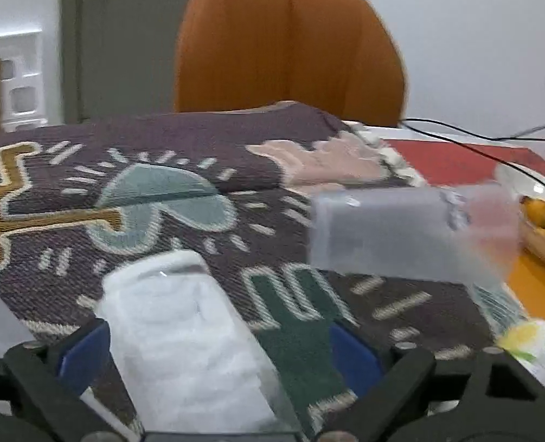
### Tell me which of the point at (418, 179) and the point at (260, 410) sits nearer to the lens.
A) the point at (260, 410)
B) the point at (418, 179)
A

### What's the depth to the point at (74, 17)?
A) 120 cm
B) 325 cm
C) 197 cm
A

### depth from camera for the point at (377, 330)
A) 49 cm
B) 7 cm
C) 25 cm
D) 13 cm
C

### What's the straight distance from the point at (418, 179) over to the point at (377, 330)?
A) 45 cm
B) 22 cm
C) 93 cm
B

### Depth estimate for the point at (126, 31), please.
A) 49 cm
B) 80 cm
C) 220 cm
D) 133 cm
D

